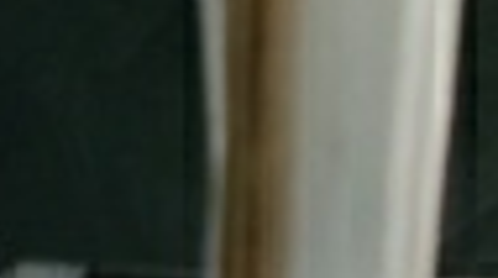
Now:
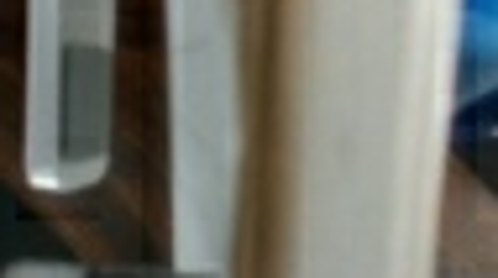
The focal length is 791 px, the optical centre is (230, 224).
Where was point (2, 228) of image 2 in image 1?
out of view
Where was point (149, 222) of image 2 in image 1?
out of view
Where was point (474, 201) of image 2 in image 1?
out of view
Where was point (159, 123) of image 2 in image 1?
out of view
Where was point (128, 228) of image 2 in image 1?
out of view
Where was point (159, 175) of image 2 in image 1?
out of view
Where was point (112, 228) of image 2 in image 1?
out of view
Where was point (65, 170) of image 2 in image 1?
out of view
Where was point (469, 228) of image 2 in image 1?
out of view
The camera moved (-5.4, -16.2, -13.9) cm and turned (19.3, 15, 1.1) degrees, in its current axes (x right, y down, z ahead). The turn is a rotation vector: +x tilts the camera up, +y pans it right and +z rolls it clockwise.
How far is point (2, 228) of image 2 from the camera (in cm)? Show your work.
Match in image 1: out of view, so can't triangulate
Depth ≈ 57.8 cm
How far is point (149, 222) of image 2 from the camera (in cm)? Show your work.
Match in image 1: out of view, so can't triangulate
Depth ≈ 34.9 cm
